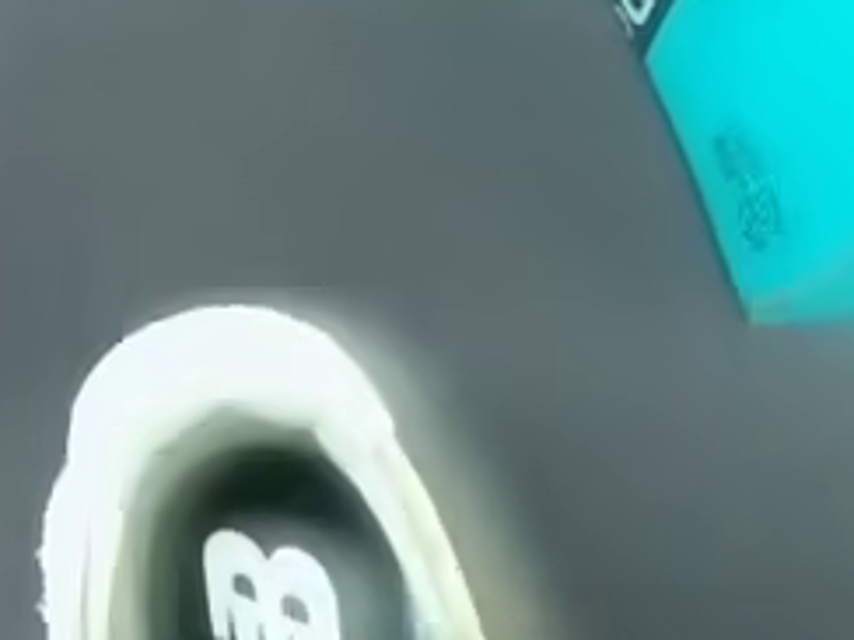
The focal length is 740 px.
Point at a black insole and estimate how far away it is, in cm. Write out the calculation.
Pixel: (271, 557)
Edge pixels: (156, 596), (396, 568)
Apparent span = √((396 - 156)² + (596 - 568)²) = 242 px
Actual span ≈ 5.1 cm
Depth = focal length · actual span / apparent span = 740 · 5.1 / 242 = 15.6 cm
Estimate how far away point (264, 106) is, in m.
0.241
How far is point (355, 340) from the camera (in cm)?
22.5
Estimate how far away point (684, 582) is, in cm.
22.0
